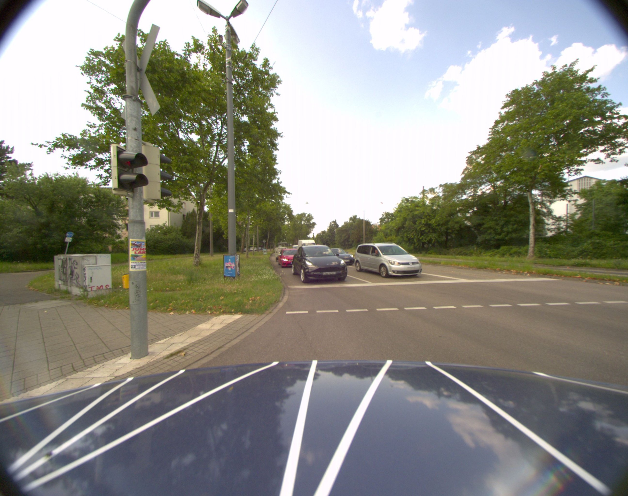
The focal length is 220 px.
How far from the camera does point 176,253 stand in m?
37.1

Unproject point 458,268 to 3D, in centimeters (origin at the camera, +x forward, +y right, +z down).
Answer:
(1320, 855, 110)

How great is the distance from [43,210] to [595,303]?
3408cm

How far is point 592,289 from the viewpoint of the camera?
7.26 m

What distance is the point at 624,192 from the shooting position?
19.7m

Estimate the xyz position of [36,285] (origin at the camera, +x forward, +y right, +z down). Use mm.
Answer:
(9653, -12196, 1553)

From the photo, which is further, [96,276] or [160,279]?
[160,279]

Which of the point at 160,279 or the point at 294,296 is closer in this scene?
the point at 294,296

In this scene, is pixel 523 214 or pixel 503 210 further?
pixel 503 210

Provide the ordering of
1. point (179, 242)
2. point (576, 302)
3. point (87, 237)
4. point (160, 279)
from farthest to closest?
point (179, 242), point (87, 237), point (160, 279), point (576, 302)

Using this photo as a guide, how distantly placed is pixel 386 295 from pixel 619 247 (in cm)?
2327

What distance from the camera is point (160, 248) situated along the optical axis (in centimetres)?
3401

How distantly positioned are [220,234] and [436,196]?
42.4 meters

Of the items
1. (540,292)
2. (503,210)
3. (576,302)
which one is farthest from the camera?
(503,210)

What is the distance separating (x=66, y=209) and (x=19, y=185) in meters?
4.39

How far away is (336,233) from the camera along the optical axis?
77.5 m

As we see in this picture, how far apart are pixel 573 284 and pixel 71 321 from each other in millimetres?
15641

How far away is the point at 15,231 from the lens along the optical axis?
60.8ft

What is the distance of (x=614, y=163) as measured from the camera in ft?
50.1

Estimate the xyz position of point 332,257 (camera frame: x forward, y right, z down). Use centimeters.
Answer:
(1046, 83, 35)

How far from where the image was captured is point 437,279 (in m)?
9.92

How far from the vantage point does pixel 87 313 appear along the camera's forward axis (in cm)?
602

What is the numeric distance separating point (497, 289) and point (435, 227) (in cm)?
2365
